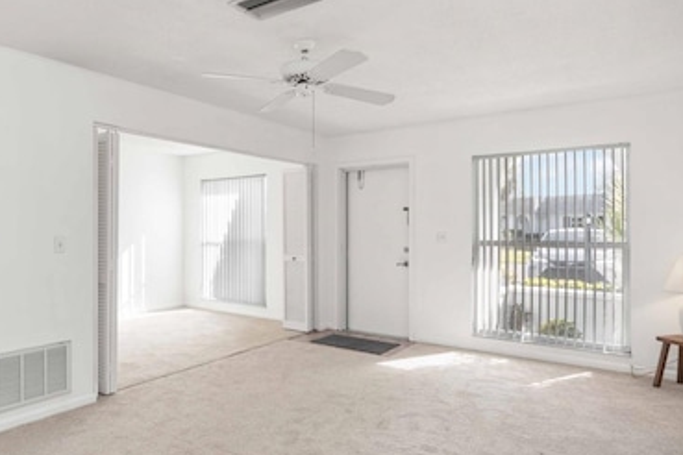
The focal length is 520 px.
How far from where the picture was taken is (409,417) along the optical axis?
358 cm

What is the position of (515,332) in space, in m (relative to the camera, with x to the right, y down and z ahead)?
(1.68, 1.04, 5.44)

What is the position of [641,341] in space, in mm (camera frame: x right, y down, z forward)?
(2530, 978, 4852)

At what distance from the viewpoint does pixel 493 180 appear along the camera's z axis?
218 inches

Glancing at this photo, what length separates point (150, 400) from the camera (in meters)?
3.72

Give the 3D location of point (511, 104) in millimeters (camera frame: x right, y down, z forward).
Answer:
(1514, -1122, 4979)

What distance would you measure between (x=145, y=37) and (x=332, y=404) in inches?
109

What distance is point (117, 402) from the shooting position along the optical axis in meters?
3.65

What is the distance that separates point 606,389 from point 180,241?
6.13 metres

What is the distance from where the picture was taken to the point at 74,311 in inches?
139

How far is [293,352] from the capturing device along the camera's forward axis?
531cm

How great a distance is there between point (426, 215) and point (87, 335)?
3.63 metres

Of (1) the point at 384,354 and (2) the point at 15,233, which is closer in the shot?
(2) the point at 15,233

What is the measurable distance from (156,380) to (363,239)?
10.0 feet

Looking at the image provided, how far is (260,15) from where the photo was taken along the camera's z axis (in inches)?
107

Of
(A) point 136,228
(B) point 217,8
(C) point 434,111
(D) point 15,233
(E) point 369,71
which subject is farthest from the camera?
(A) point 136,228

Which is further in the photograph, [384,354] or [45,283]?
[384,354]

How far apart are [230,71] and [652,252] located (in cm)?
386

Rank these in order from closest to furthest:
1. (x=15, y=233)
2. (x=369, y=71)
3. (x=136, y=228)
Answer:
(x=15, y=233), (x=369, y=71), (x=136, y=228)

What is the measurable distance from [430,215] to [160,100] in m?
3.07

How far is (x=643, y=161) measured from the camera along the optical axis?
4.85 metres

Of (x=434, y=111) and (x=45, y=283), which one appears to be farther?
(x=434, y=111)

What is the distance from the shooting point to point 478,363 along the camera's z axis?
16.5ft
